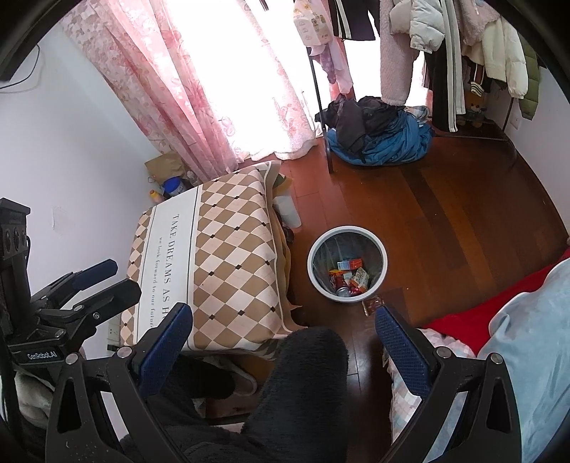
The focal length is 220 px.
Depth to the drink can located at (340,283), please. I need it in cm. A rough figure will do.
81 cm
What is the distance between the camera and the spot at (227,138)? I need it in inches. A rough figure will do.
48 in
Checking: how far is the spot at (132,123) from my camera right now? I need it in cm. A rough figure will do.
101 cm
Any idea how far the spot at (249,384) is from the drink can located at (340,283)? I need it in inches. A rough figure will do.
22 in
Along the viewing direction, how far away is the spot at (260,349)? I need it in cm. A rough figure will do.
48 cm
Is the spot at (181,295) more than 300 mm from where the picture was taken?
Yes
